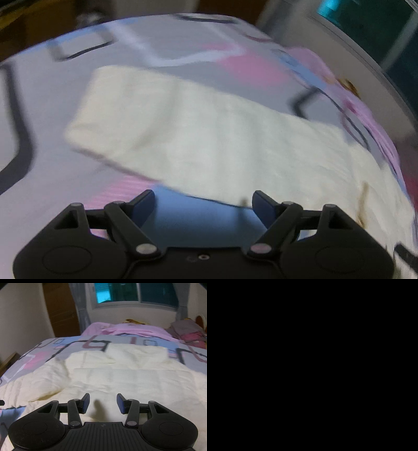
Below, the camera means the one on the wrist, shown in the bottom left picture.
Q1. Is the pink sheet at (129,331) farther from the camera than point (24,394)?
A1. yes

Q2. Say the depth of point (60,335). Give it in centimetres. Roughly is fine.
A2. about 209 cm

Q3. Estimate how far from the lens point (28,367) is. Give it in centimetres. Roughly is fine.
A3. about 39 cm

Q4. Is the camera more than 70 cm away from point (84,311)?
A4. yes

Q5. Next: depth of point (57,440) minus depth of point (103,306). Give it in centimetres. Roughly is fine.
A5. about -146 cm

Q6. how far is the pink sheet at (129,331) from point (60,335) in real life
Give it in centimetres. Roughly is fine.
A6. about 203 cm

